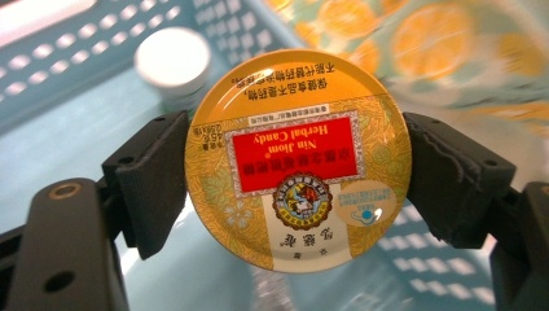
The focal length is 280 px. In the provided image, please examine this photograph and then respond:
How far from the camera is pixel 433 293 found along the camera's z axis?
155mm

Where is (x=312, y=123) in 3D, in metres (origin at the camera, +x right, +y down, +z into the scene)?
(0.011, -0.008, 0.076)

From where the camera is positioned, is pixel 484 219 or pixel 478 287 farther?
pixel 478 287

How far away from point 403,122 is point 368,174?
0.059 feet

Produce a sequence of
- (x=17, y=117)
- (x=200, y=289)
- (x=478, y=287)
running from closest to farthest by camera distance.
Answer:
(x=478, y=287), (x=200, y=289), (x=17, y=117)

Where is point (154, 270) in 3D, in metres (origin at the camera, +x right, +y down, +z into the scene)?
(-0.074, 0.072, 0.173)

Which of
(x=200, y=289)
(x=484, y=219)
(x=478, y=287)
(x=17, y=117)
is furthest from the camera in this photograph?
(x=17, y=117)

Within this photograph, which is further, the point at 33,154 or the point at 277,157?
the point at 33,154

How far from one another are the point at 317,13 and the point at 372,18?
51 millimetres

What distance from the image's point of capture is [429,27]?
176 millimetres

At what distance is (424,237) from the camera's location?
136 mm

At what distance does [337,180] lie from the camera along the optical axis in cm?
7.8

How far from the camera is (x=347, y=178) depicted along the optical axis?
7.8 centimetres

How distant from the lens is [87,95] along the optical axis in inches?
8.17

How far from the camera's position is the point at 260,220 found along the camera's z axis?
0.255 feet

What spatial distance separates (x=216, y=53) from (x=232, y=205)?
7.00 inches

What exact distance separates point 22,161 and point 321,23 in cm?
25.0

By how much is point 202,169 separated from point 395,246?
13.4cm

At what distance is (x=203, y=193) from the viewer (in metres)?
0.078

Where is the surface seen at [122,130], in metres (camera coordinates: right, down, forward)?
(-0.108, -0.018, 0.201)

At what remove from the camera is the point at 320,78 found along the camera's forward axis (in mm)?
75

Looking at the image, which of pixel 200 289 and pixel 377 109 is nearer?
pixel 377 109
